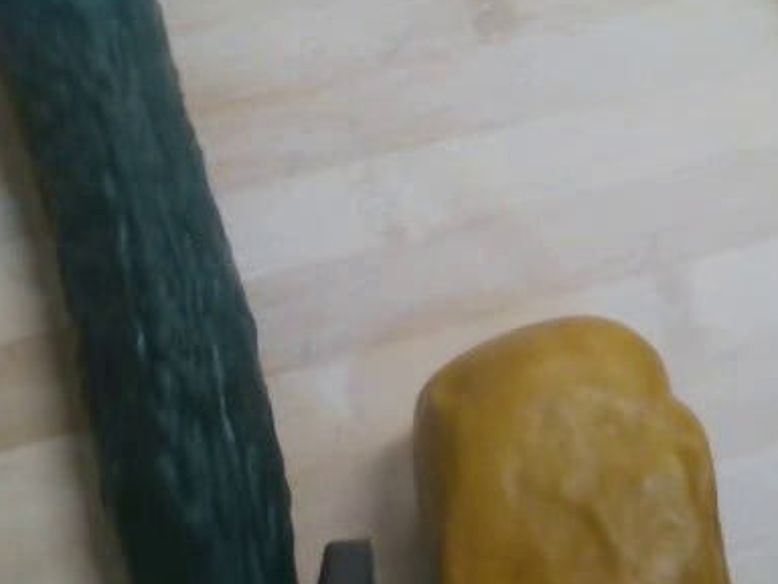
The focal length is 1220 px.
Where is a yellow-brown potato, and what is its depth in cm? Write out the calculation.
Position in the image: (586, 534)
Endpoints: (437, 571), (719, 523)
Span in pixels = sqrt((719 - 437)^2 + (571 - 523)^2) = 286 px
True span: about 5.2 cm
Depth = focal length * true span / span in pixels = 1220 * 5.2 / 286 = 22.2 cm
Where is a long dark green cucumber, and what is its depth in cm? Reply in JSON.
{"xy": [140, 301], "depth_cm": 23.9}
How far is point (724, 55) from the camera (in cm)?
31.6
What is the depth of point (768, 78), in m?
0.315
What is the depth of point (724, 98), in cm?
31.1
